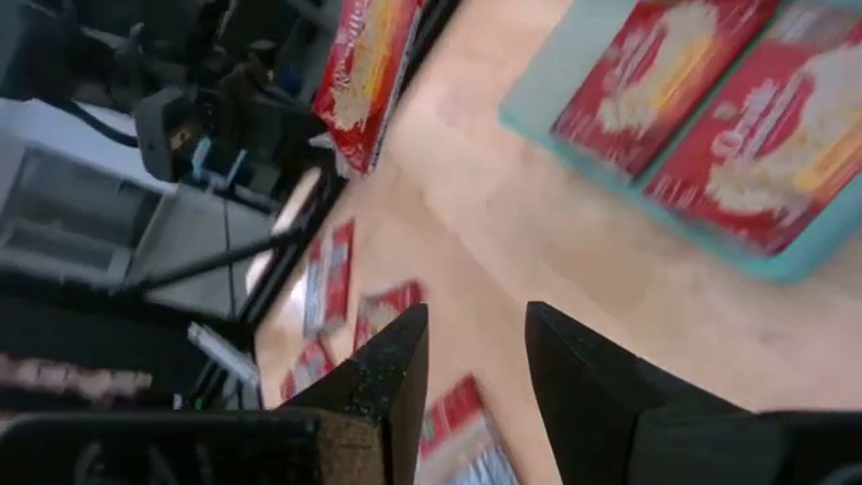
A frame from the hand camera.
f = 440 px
How much should the hand move in the plane perpendicular to the gripper's axis to point right at the tray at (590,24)? Answer: Right by 12.3 centimetres / up by 10.3 centimetres
Determine the lateral and vertical displacement of the end effector required to align it with the red popcorn bag at (678,45) in the gripper's frame. Answer: Right by 17.7 centimetres / up by 8.4 centimetres
For the next grasp on the red packet at (381,307), shift left or shift right? Answer: Left
Can you tell how far the red packet at (381,307) is from the camera? Answer: 50.6 centimetres
Give the along-axis distance from the fingertip plane to the tray. Answer: 31.5 centimetres
